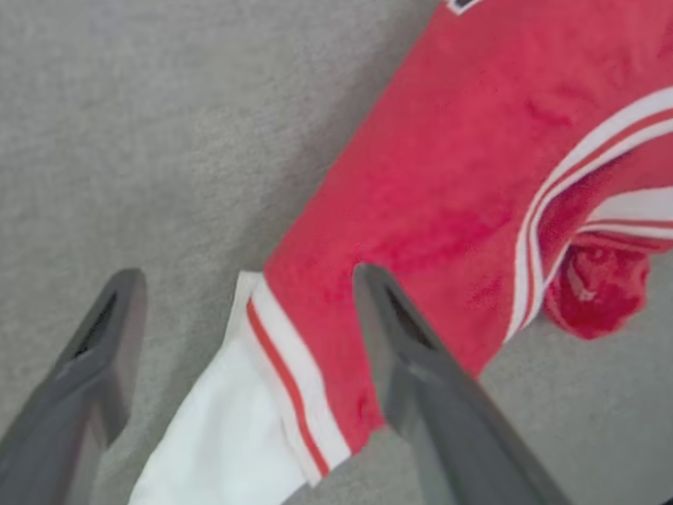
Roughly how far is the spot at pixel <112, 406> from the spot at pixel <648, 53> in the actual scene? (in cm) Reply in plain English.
Measured in 3D, the distance from the spot at pixel <112, 406> to the spot at pixel <648, 53> is 19.3 cm.
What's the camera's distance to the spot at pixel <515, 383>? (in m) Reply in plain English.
The estimated depth of the spot at pixel <515, 383> from the camera is 0.237 m.
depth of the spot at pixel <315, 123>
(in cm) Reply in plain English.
The spot at pixel <315, 123> is at a depth of 19.6 cm.
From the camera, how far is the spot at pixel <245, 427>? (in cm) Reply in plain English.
From the lens, the spot at pixel <245, 427> is about 16.8 cm away.
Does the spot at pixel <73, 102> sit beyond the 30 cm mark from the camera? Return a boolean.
False
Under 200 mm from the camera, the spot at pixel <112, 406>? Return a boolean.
True
